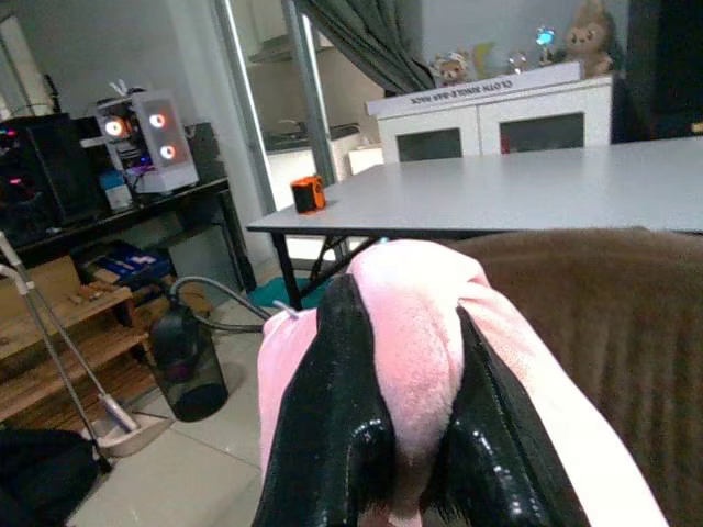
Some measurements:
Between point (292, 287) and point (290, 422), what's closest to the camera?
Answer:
Point (290, 422)
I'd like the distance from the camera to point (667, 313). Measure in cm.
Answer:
53.6 centimetres
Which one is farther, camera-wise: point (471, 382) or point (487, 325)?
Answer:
Point (487, 325)
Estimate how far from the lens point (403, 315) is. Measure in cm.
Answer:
6.8 centimetres
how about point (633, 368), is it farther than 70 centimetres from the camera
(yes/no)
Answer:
No
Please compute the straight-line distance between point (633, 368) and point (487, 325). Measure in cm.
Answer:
56.9 centimetres
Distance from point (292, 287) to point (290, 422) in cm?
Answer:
112.6 centimetres
